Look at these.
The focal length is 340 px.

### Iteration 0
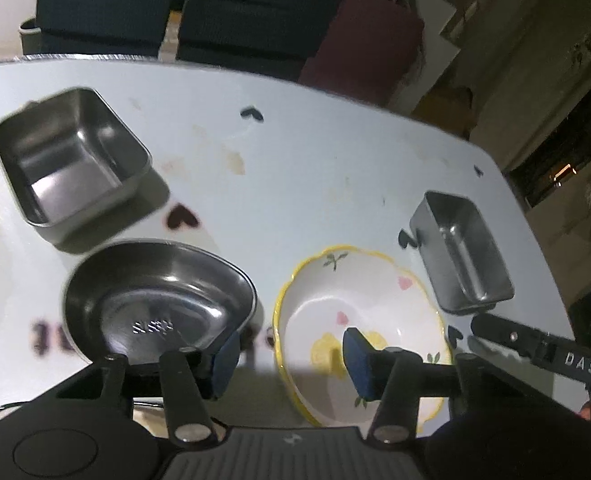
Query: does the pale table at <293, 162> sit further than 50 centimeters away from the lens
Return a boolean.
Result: false
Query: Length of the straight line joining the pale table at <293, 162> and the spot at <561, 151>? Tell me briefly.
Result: It comes to 254.6 centimeters.
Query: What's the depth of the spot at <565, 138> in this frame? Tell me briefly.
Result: Roughly 180.4 centimeters.

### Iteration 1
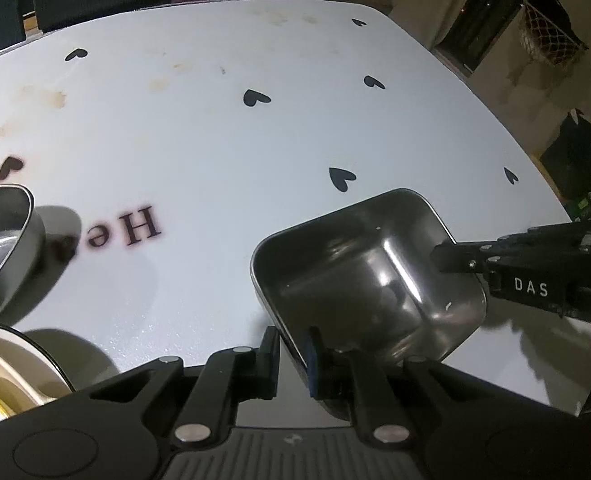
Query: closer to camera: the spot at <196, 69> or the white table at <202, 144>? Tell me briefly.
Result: That would be the white table at <202, 144>.
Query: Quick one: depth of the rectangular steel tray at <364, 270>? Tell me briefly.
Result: Depth: 20.5 centimeters.
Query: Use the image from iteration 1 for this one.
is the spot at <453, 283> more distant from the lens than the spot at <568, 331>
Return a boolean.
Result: false
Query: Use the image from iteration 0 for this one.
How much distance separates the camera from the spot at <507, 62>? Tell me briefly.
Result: It's roughly 212.4 centimeters from the lens.
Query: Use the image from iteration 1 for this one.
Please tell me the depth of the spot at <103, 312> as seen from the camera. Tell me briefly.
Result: Close to 17.7 centimeters.
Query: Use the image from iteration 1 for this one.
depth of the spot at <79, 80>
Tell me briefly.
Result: Close to 25.9 centimeters.
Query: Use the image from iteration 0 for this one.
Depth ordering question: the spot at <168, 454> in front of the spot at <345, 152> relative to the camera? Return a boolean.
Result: true
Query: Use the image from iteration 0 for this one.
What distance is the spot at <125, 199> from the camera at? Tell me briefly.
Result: Estimated at 23.2 centimeters.
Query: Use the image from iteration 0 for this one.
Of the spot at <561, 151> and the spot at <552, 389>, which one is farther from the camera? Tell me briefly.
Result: I'd go with the spot at <561, 151>.
